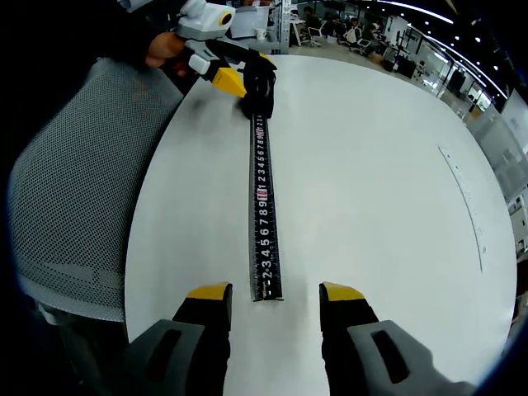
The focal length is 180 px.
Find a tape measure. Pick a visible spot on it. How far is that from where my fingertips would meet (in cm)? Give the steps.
Where the fingertips would meet: pixel (275, 283), depth: about 12.5 cm
Tape measure: pixel (266, 288), depth: about 13.3 cm
Forward = object depth - fingertip depth = 13.3 - 12.5 = 0.8 cm
Right of the fingertips: about -0.7 cm
Down from the fingertips: about 0.9 cm
Straight-line distance = sqrt(forward^2 + right^2 + down^2) = sqrt(0.8^2 + (-0.7)^2 + 0.9^2) = 1.4 cm
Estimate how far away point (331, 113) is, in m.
0.265
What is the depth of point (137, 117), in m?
0.212
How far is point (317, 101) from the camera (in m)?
0.283
